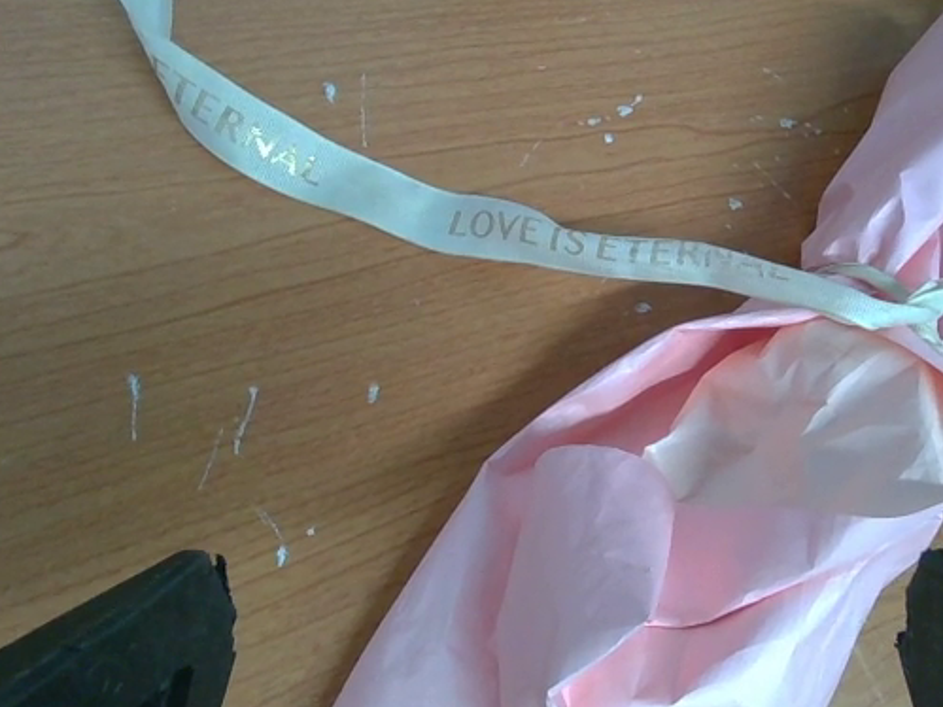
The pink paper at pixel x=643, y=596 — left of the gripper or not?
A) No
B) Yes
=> A
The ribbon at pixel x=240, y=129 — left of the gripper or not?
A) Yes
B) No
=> A
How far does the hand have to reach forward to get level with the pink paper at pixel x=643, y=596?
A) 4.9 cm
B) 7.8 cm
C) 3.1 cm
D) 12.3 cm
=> A
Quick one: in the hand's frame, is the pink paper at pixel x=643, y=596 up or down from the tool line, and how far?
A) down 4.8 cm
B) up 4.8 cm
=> A
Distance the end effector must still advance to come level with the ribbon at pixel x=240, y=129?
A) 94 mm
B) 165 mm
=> B
